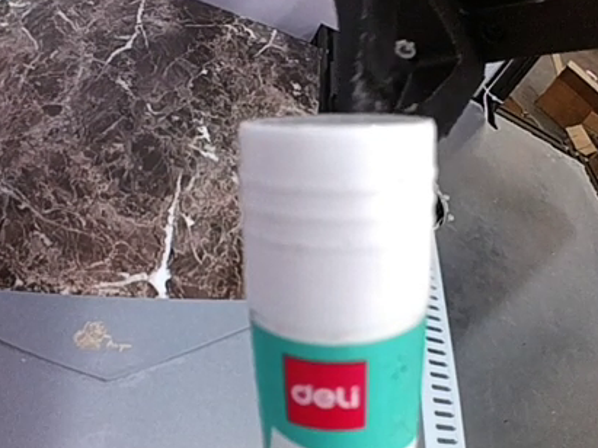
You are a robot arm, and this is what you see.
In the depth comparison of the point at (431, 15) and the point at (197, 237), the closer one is the point at (431, 15).
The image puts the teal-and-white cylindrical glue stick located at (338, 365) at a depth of 2.0 inches.
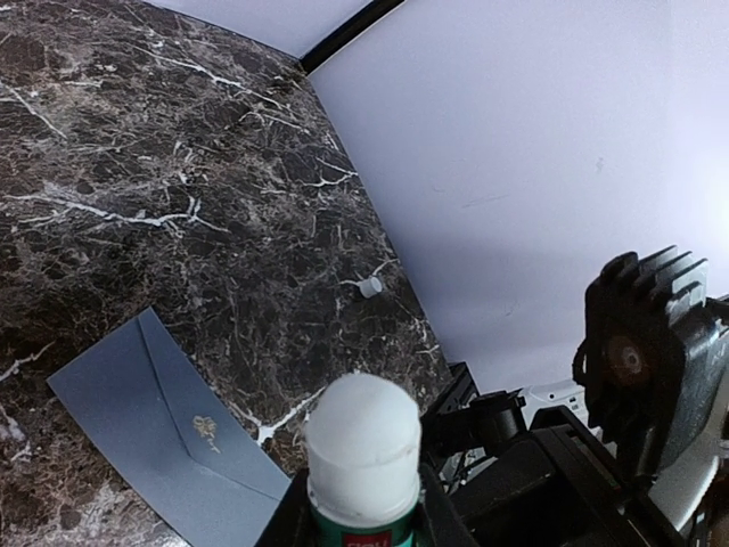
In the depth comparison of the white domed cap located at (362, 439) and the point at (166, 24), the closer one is the white domed cap located at (362, 439).
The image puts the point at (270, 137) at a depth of 20.9 inches.
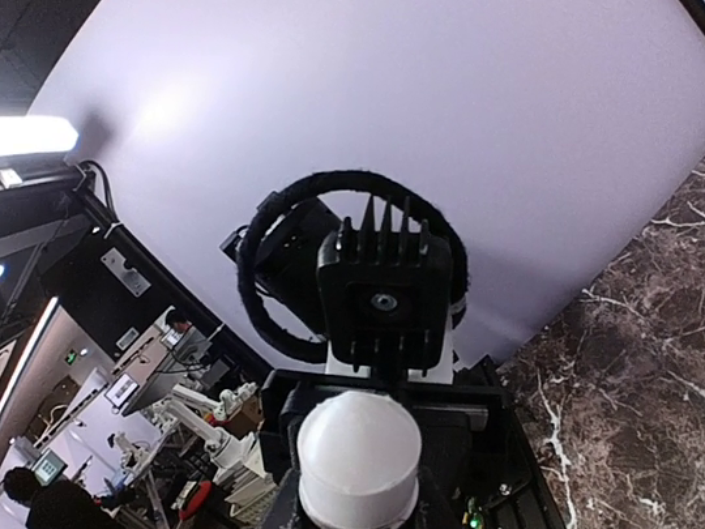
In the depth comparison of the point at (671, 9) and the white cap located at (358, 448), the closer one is the white cap located at (358, 448).
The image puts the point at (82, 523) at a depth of 73.1 inches.
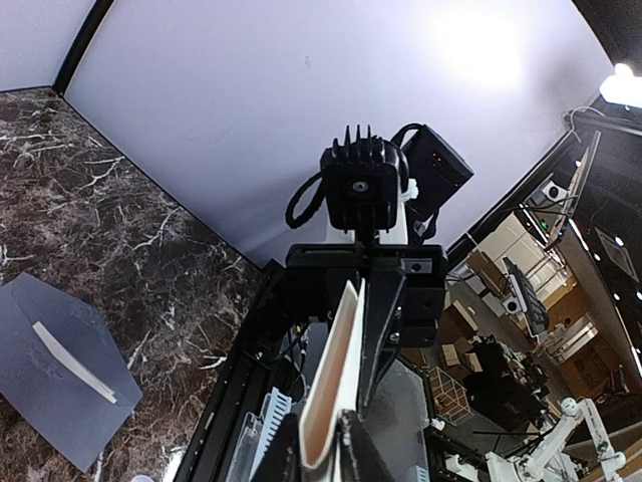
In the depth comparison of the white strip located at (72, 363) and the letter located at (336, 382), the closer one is the letter.
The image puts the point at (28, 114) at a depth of 19.7 inches.
